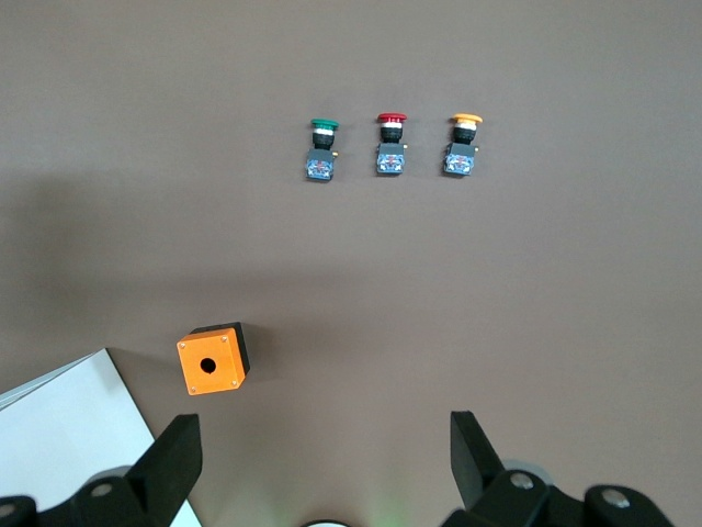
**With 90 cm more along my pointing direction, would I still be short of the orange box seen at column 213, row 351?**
no

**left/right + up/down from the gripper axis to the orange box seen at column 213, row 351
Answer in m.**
The gripper should go 0.174 m to the left and 0.104 m down.

